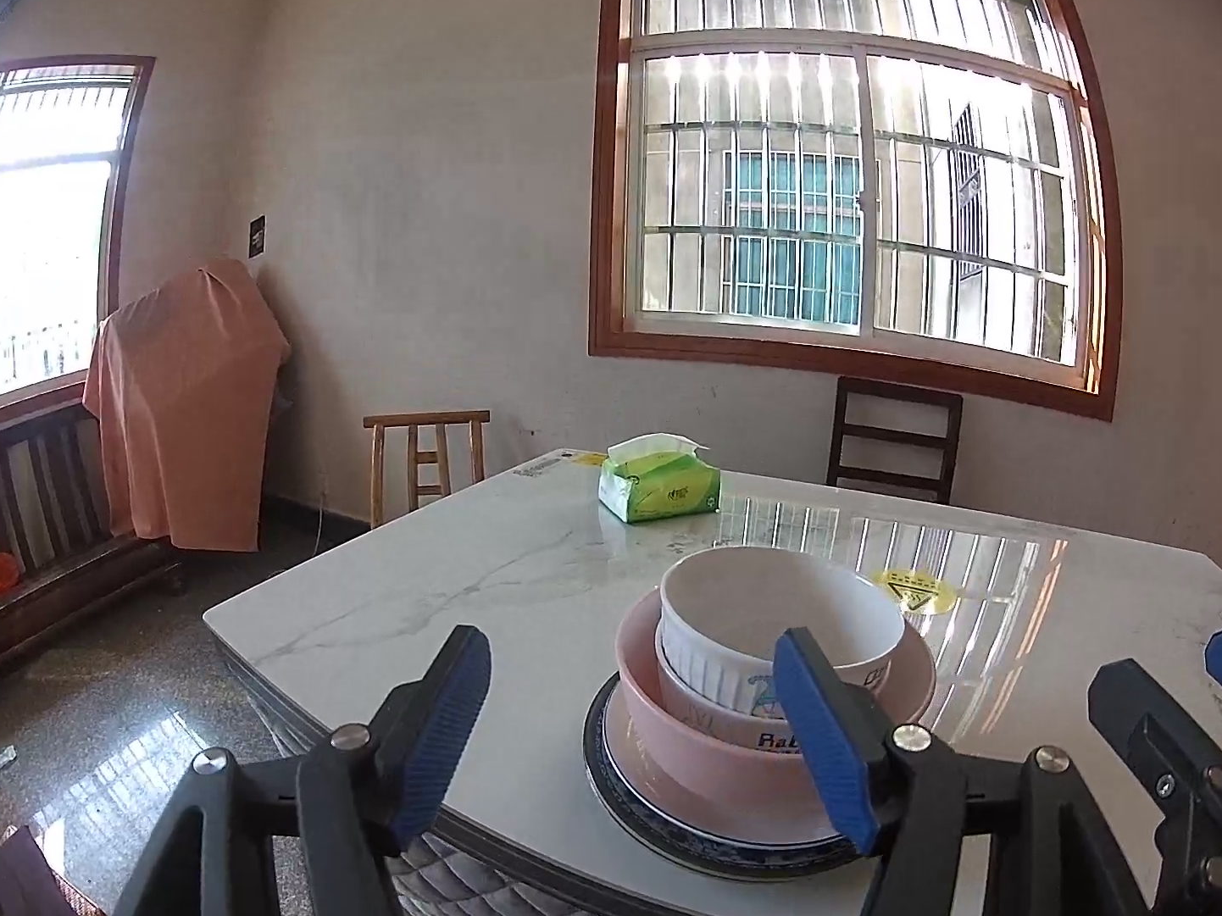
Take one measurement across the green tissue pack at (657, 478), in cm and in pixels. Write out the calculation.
Real size ≈ 11.1 cm
Edges: (652, 434), (663, 517)
Size in the image = √((663 − 652)² + (517 − 434)²) = 84 px
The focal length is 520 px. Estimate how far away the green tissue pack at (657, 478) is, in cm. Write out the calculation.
Depth = focal length × real size ÷ size in the image = 520 × 11.1 ÷ 84 = 68.7 cm
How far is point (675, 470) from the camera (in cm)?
65.0
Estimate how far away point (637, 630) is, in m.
0.238
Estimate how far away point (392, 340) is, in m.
1.700
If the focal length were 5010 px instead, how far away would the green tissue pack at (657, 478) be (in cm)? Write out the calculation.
Depth = focal length × real size ÷ size in the image = 5010 × 11.1 ÷ 84 = 662.0 cm
